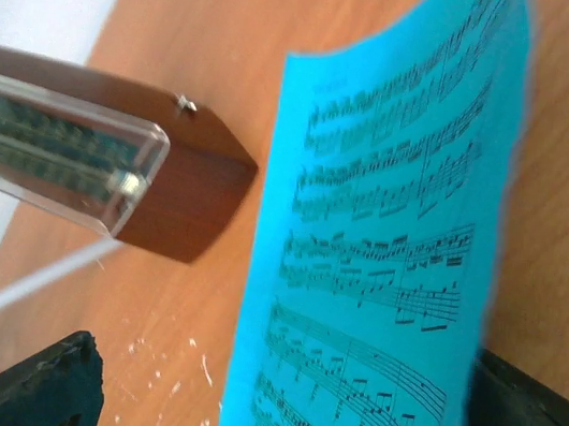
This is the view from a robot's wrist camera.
Operator: Range to the spot at pixel (323, 142)?
Robot: 9.8 inches
Operator: Which of the spot at pixel (105, 320) or the page at (379, 280) is the shorter distance from the camera?
Robot: The page at (379, 280)
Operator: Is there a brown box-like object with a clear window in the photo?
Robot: Yes, there is a brown box-like object with a clear window at the upper left.
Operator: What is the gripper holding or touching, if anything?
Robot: The gripper seems to have the blue sheet of printed music at its right finger, though a firm grip isn't clear.
Operator: Tell me how far it is between the page at (379, 280) and the spot at pixel (265, 406).
Robot: 4.2 inches
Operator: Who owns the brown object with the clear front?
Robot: The photo can't show who owns it, so I can't tell.
